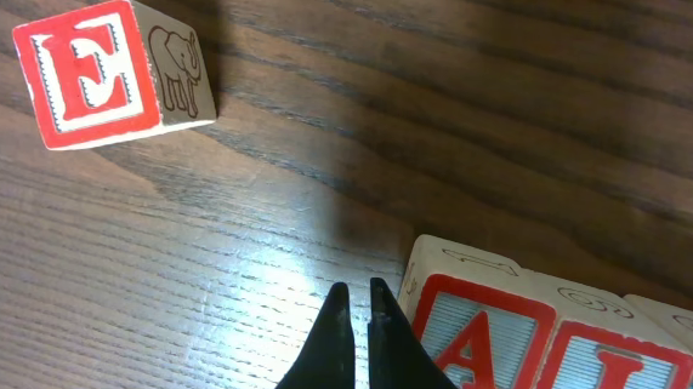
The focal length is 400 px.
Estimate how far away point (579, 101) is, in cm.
10.7
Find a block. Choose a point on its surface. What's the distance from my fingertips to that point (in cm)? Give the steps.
Where the fingertips would meet: at (348, 317), depth ≈ 9.5 cm
Block: at (108, 55), depth ≈ 8.7 cm
Forward = object depth − fingertip depth = 8.7 − 9.5 = -0.8 cm
Right of the fingertips ≈ -5.3 cm
Down from the fingertips ≈ -6.1 cm
Straight-line distance = √(forward² + right² + down²) = √((-0.8)² + (-5.3)² + (-6.1)²) = 8.1 cm
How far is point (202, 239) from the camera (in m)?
0.122
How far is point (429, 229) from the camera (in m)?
0.115
